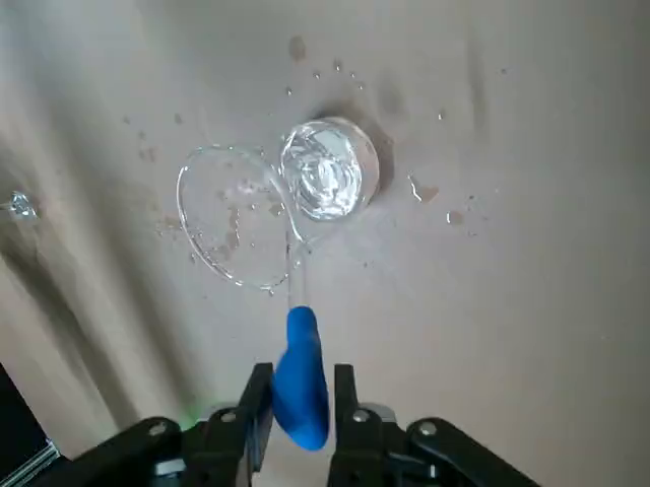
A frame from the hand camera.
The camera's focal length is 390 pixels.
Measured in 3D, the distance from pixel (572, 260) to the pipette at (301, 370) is 20.9 cm.
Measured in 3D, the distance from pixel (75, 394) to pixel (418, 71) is 108.5 cm.
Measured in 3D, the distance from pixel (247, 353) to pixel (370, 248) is 24.9 cm.
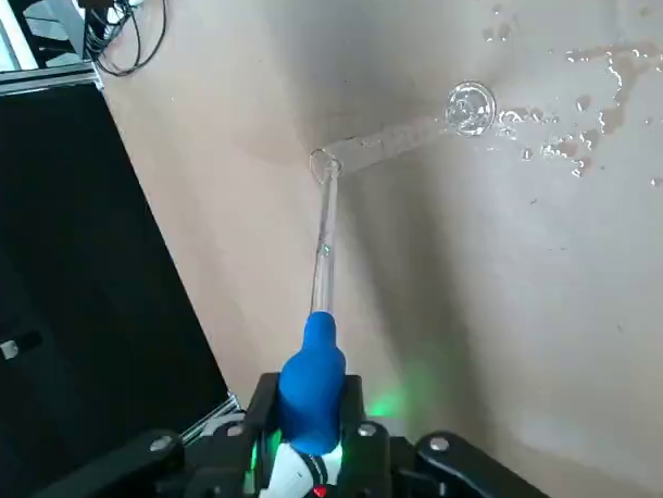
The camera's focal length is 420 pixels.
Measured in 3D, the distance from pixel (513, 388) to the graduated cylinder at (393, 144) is 40.6 cm.
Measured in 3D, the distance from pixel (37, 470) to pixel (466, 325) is 122.5 cm.
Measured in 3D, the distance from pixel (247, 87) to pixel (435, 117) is 38.4 cm.
